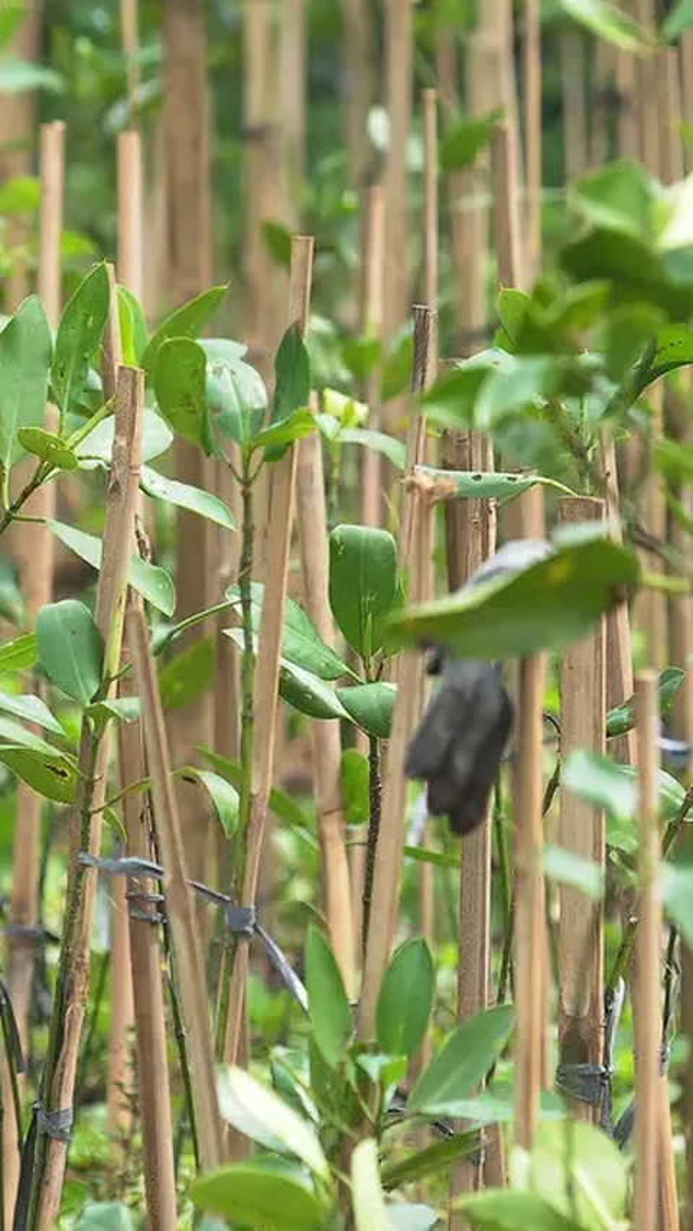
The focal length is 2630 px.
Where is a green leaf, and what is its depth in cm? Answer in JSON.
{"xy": [527, 603], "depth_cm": 125.7}
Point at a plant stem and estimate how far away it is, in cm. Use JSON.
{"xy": [247, 732], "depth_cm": 160.4}
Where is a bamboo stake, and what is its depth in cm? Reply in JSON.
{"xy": [270, 663], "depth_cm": 158.5}
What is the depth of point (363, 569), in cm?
161.4
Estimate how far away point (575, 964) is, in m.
1.62
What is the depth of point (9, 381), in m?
1.64
